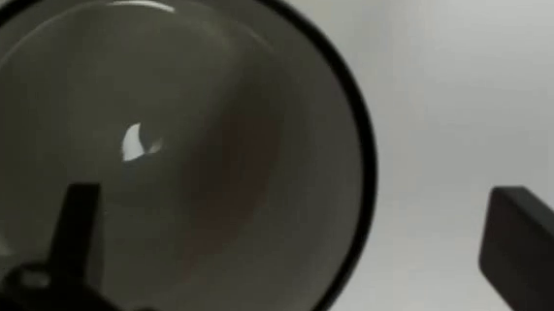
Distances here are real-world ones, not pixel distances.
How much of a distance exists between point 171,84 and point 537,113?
0.13 meters

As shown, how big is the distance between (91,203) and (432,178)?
0.14 metres

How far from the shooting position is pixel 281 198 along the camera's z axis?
0.20 m

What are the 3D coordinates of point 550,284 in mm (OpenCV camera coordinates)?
(50, 24, 144)

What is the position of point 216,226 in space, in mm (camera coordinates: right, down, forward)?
(-18, 21, 209)

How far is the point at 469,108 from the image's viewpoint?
0.25 meters

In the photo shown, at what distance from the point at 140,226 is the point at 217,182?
27mm

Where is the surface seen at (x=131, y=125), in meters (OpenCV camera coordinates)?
(-0.044, -0.009, 0.209)

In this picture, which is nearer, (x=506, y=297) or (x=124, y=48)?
(x=506, y=297)

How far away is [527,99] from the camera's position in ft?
0.83

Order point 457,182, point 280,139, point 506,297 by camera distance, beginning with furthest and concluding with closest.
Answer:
point 457,182
point 280,139
point 506,297

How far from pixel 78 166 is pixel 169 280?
4.3 centimetres

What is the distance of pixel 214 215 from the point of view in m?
0.21

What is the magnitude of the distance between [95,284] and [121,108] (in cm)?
8.2

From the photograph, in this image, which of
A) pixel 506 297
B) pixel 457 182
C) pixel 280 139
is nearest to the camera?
pixel 506 297

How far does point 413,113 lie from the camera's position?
0.803 feet

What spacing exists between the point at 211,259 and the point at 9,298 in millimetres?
100

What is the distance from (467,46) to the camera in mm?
242

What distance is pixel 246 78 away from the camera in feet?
0.67

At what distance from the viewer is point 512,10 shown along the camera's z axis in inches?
9.54

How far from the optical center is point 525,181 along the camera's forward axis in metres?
0.26

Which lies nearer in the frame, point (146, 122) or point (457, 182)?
point (146, 122)
